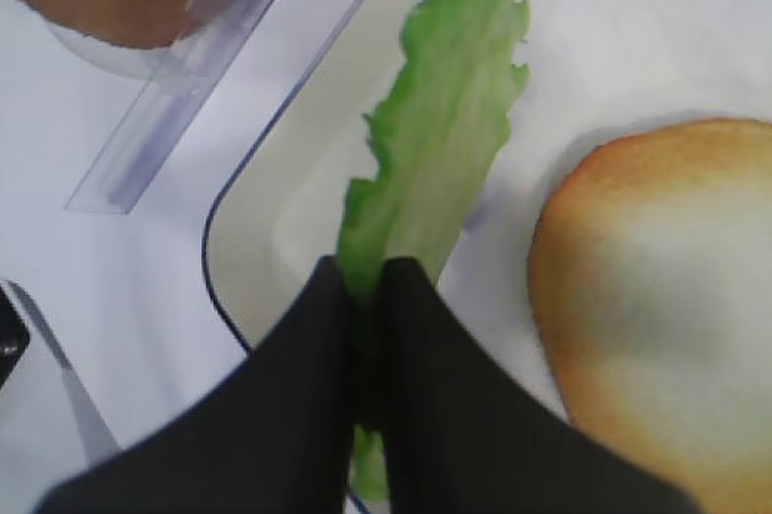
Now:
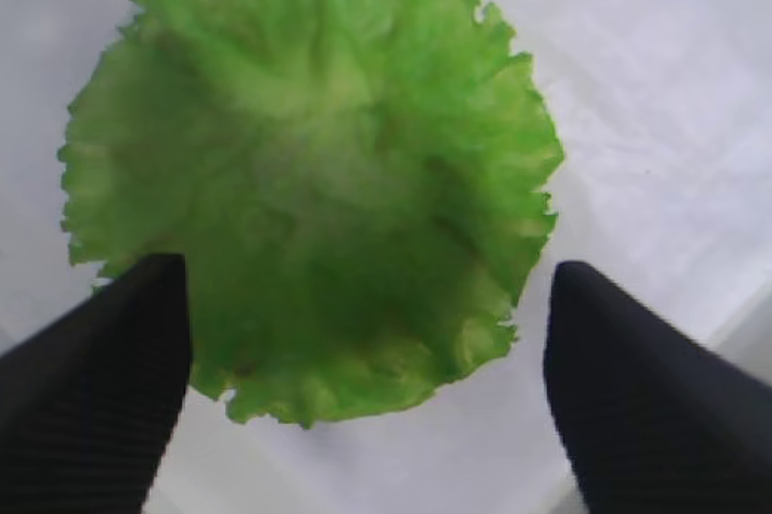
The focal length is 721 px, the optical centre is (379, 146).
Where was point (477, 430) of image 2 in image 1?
out of view
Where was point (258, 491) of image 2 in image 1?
out of view
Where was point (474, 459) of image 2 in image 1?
out of view
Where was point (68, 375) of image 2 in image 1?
on the gripper
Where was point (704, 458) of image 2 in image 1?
on the gripper
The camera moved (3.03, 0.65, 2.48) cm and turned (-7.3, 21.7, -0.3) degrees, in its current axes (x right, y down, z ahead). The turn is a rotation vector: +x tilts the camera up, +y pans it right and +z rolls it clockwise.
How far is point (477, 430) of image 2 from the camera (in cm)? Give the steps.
Same point in image 1: out of view, so can't triangulate
Estimated depth ≈ 18.3 cm
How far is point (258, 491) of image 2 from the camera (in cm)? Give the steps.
Same point in image 1: out of view, so can't triangulate
Estimated depth ≈ 19.3 cm
